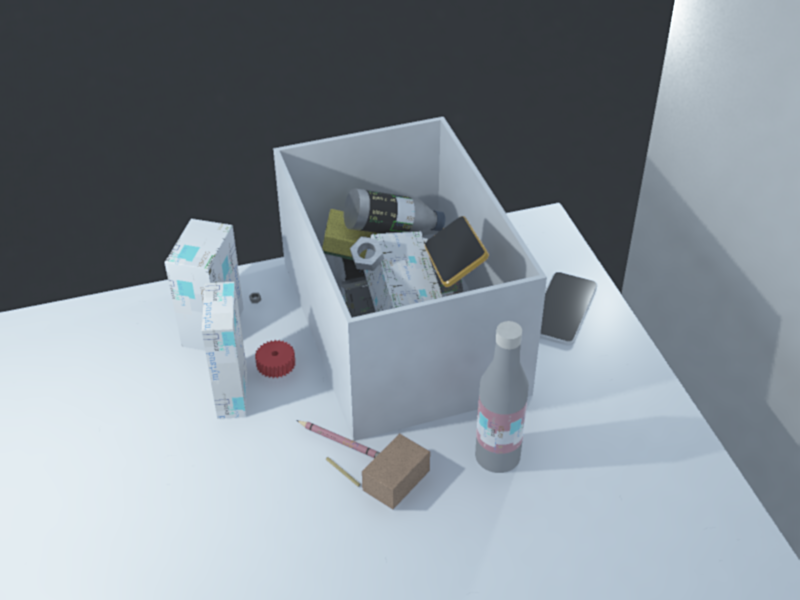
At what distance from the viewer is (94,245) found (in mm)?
3111

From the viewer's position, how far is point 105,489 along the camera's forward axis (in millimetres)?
1401

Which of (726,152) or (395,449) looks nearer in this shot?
(395,449)

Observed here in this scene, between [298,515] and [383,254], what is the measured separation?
0.368 meters

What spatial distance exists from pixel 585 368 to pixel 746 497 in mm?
287

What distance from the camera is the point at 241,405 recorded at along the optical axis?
4.830 ft

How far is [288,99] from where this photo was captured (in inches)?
144.40

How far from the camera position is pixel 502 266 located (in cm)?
150.2

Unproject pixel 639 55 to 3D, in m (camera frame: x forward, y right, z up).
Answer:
(3.873, 0.849, 0.867)

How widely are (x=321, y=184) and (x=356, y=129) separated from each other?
1.940 metres

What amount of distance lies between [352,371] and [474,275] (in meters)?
0.340

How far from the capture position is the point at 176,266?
147.9 cm

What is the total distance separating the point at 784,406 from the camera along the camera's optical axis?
1582 millimetres

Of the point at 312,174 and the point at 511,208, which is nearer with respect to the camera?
the point at 312,174

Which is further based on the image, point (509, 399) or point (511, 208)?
point (511, 208)

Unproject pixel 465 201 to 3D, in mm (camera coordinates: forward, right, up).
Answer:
(1597, 96, 144)

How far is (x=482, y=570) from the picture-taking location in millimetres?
1311
